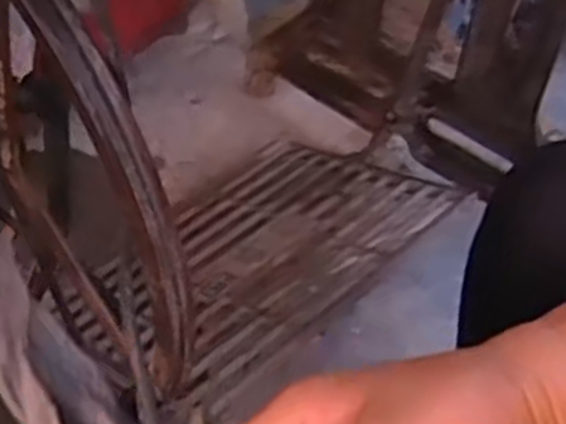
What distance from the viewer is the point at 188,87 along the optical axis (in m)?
0.98

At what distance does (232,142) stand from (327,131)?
10.3 centimetres

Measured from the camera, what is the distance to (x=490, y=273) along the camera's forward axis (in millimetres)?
496

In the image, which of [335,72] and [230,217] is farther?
[335,72]

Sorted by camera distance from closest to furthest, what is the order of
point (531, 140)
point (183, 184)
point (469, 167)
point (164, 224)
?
point (164, 224)
point (531, 140)
point (469, 167)
point (183, 184)

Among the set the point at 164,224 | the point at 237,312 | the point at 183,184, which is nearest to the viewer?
the point at 164,224

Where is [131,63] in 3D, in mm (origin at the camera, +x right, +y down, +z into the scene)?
(-179, -176, 1000)

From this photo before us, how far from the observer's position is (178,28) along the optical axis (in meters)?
0.99

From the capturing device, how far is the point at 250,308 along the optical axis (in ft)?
2.16

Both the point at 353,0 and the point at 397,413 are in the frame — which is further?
the point at 353,0

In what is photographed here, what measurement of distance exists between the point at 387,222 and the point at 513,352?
414 millimetres

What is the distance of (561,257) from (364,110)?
40.4 centimetres

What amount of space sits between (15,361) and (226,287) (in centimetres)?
33.5

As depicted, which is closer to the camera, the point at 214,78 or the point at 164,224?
the point at 164,224

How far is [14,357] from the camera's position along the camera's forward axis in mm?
360

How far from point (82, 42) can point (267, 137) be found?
0.66 meters

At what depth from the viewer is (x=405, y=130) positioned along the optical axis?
829 millimetres

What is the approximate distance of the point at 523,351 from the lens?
0.33 metres

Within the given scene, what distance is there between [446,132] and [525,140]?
0.09m

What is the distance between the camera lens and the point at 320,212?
2.525ft

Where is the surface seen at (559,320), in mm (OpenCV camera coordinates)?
(105, 41, 338)

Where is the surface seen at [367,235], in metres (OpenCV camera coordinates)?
(0.070, 0.020, 0.724)

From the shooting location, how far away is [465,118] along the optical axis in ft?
2.54
